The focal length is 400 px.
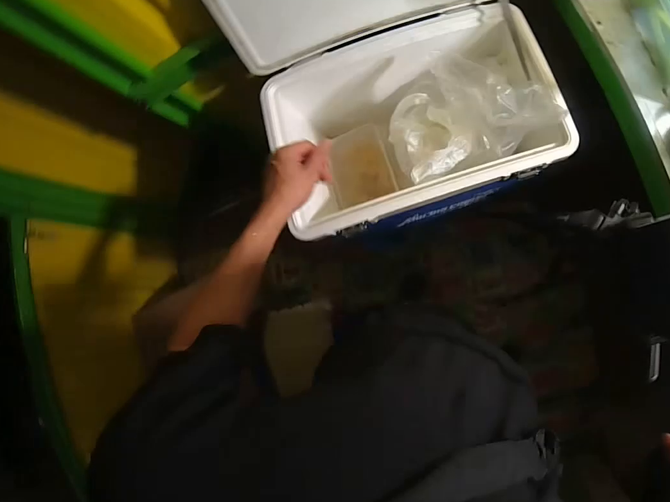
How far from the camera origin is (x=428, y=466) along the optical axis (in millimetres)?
209

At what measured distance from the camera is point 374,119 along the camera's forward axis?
2.698 ft

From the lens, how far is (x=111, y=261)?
4.222 feet

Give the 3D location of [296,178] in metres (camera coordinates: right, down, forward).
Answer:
(-0.055, -0.098, 0.540)

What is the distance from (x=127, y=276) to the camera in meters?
1.363

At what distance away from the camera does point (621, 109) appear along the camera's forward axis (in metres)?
0.474

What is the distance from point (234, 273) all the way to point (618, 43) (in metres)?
0.653

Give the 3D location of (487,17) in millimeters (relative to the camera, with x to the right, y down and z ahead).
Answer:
(247, -422, 582)

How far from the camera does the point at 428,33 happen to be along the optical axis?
2.026 ft

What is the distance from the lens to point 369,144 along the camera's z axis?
31.63 inches

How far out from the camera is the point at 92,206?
1246 millimetres

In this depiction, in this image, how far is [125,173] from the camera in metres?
1.444

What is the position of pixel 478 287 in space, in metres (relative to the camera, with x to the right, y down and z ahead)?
(0.502, 0.130, 1.331)
